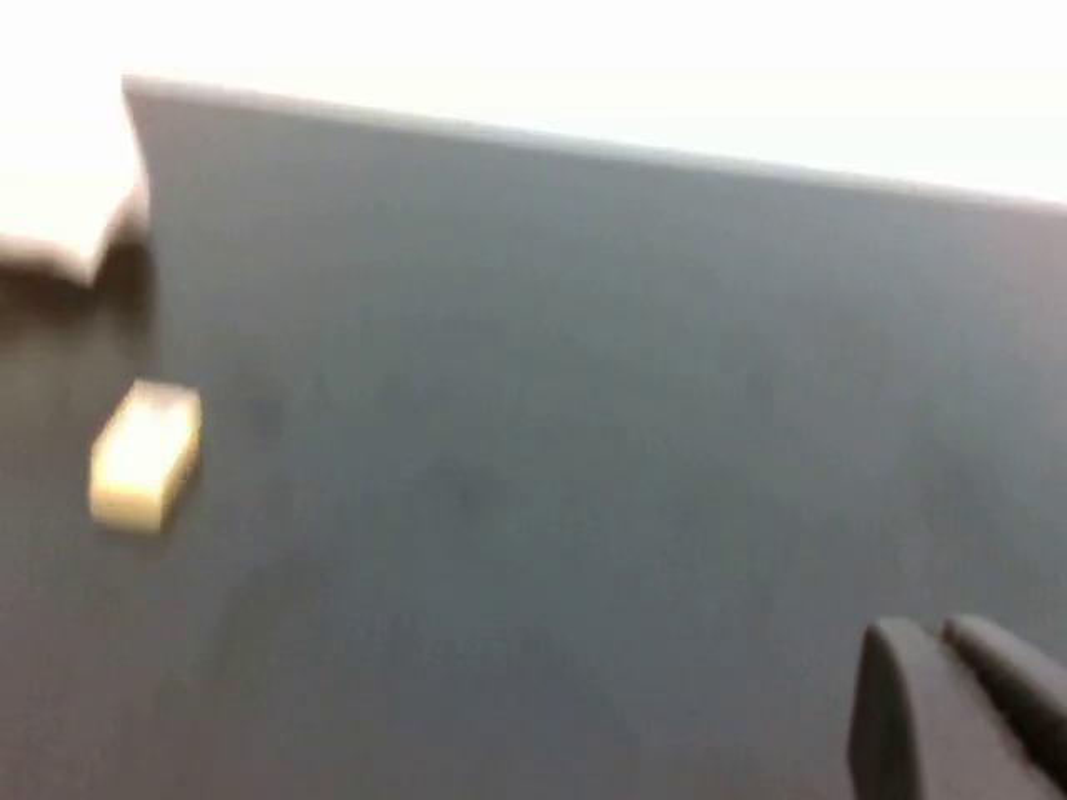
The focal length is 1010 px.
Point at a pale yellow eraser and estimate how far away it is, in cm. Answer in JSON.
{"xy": [145, 450], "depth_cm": 31.7}
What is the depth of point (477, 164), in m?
0.49
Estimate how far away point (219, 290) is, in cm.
38.0
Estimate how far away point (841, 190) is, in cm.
52.7
